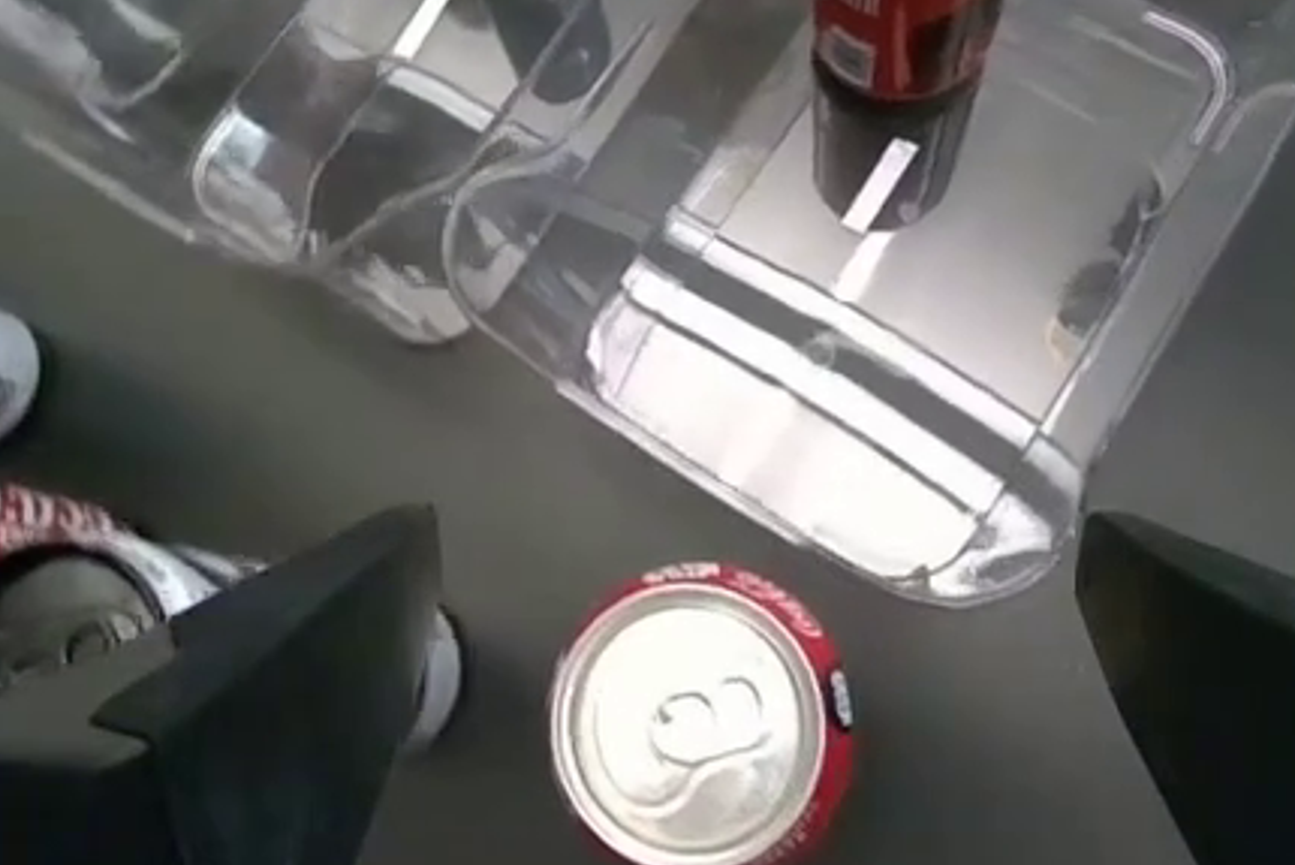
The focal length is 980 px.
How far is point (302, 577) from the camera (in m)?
0.083
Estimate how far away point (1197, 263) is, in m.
0.333
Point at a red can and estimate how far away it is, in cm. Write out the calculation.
Location: (703, 697)
Opposite edges: (552, 723), (850, 723)
Apparent span = 850 − 552 = 298 px
Physical span ≈ 6.0 cm
Depth = focal length × physical span ÷ apparent span = 980 × 6.0 ÷ 298 = 19.7 cm
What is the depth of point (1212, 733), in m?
0.084
